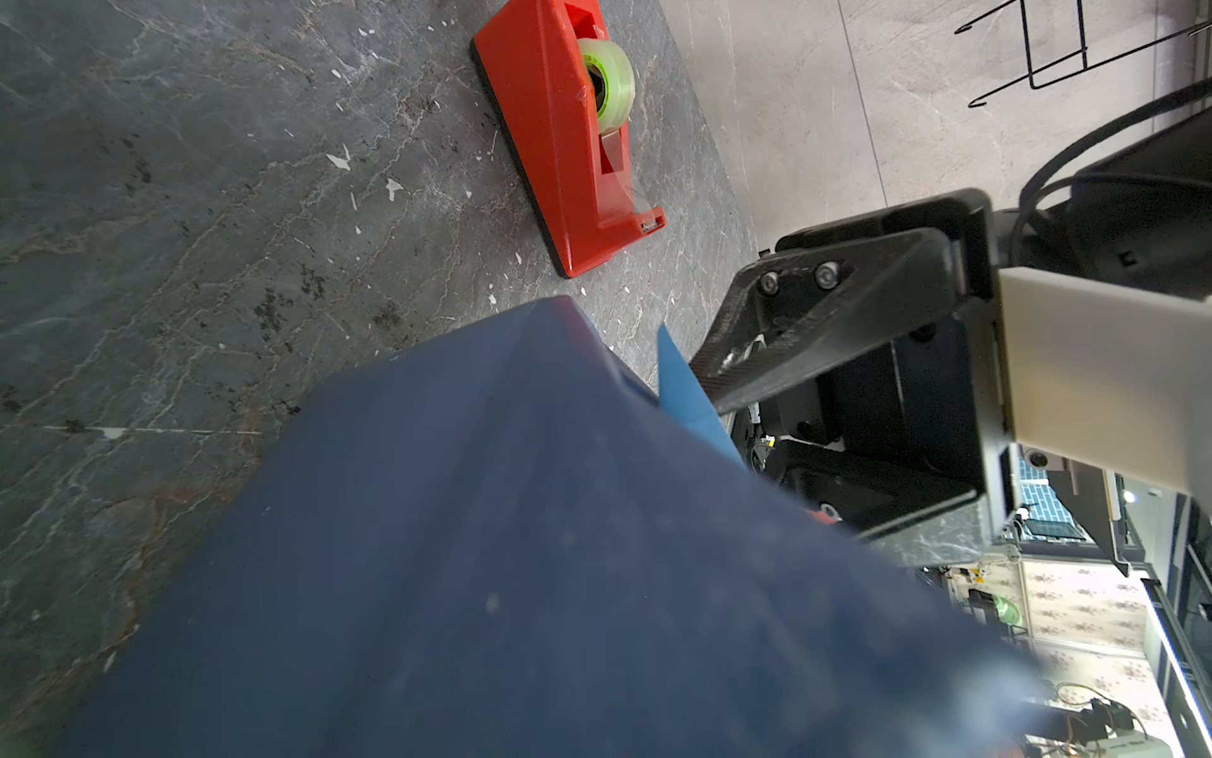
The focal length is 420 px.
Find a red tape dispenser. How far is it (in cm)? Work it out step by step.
Pixel: (576, 151)
Endpoints: (513, 149), (633, 103)
Size in pixels = sqrt((633 - 513)**2 + (149 - 103)**2) = 129 px
True size ~ 8.0 cm
Depth = focal length * true size / size in pixels = 420 * 8.0 / 129 = 26.0 cm
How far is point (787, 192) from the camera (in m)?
0.683
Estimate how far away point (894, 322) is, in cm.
10.3
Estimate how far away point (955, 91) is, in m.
0.532
